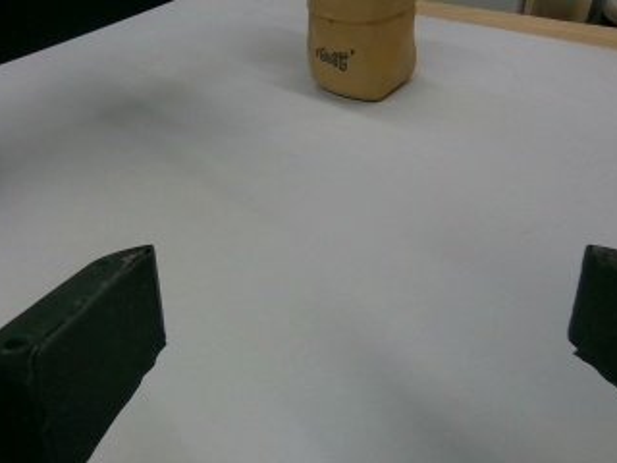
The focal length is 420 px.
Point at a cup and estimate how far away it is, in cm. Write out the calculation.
Position in the image: (363, 49)
Edge pixels: (307, 51), (415, 51)
Apparent span = 415 − 307 = 108 px
True span ≈ 8.0 cm
Distance = focal length × true span / apparent span = 420 × 8.0 / 108 = 31.1 cm
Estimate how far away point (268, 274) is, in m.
0.207
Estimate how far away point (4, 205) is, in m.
0.283
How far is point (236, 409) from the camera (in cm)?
16.0
